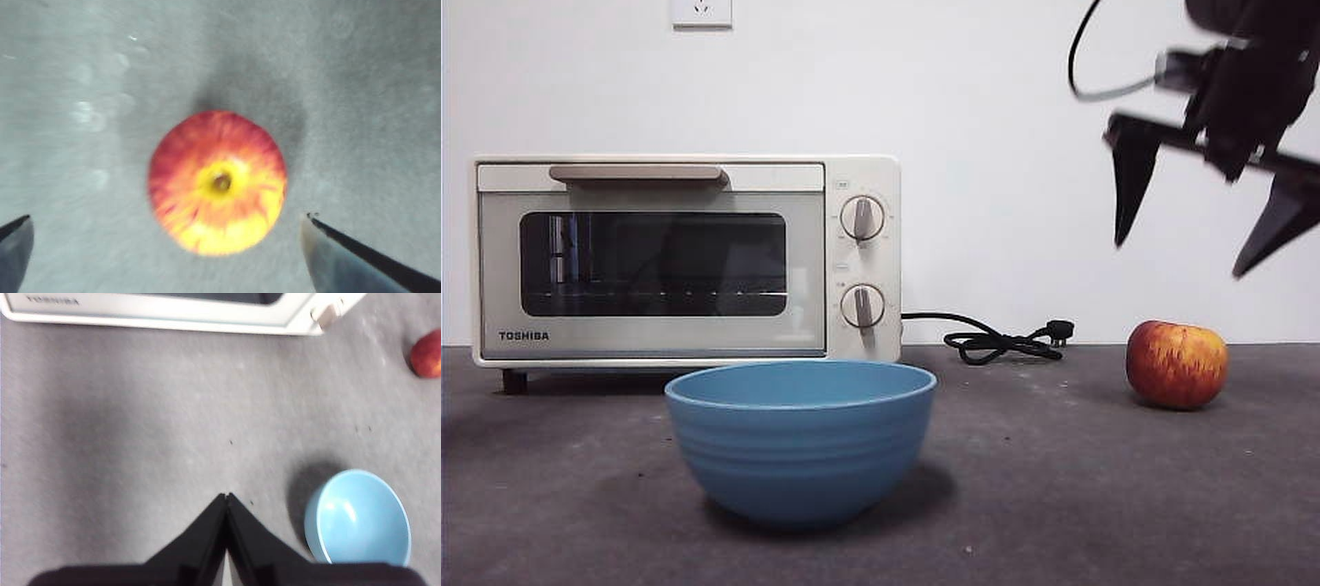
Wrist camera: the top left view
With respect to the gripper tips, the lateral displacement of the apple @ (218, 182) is 0.02 m right.
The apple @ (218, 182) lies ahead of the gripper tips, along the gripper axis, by 0.05 m.
